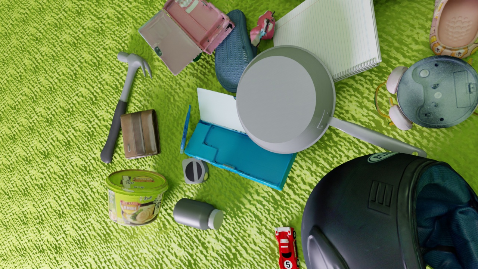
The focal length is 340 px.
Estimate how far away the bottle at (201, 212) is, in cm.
77.5
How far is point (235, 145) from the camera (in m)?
0.70
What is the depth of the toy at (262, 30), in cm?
73.4
